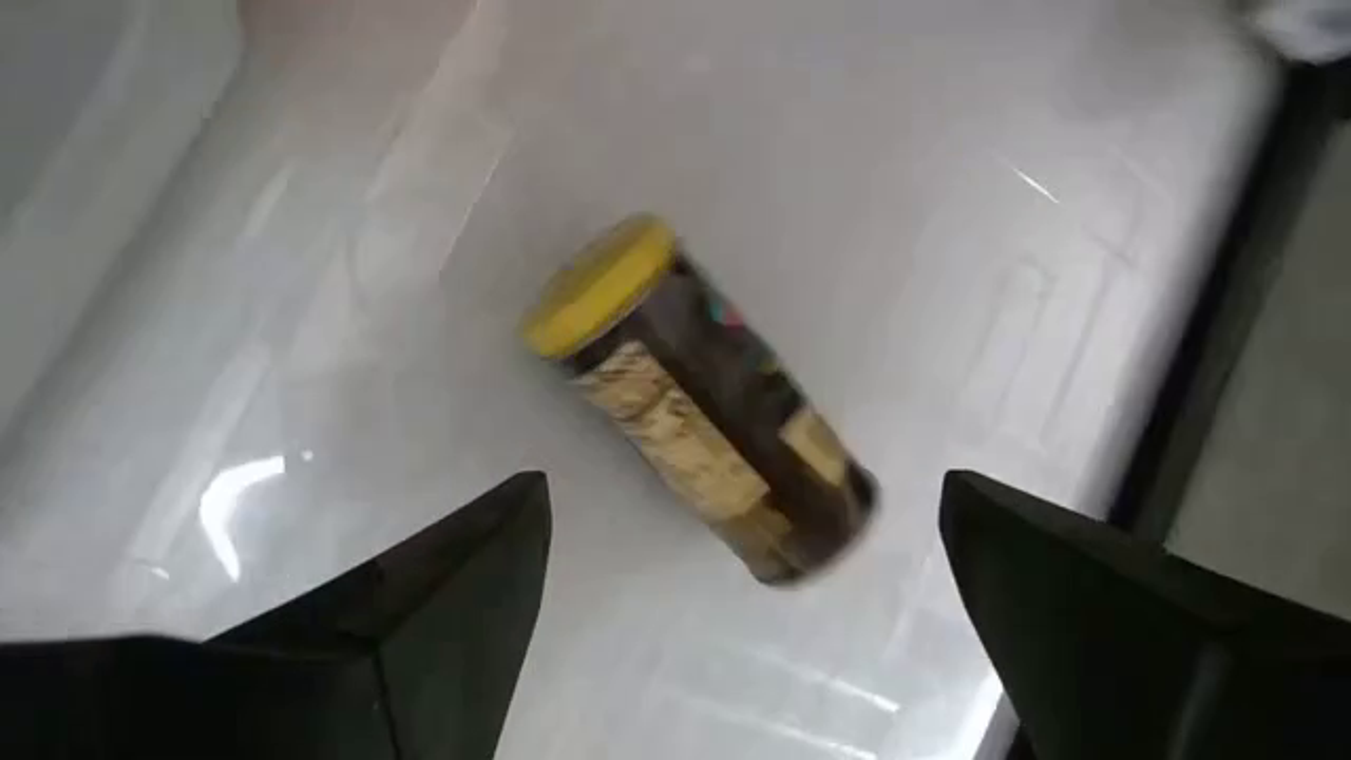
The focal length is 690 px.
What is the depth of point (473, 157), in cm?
19.9
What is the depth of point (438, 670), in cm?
6.9
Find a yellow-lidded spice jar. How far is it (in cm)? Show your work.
Location: (655, 347)
Edge pixels: (649, 461), (764, 349)
Size in pixels = √((764 - 649)² + (461 - 349)²) = 161 px
Actual size ≈ 4.0 cm
Depth = focal length × actual size / size in pixels = 690 × 4.0 / 161 = 17.1 cm
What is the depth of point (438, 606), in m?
0.068
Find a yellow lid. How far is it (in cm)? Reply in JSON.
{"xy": [617, 267], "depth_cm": 16.0}
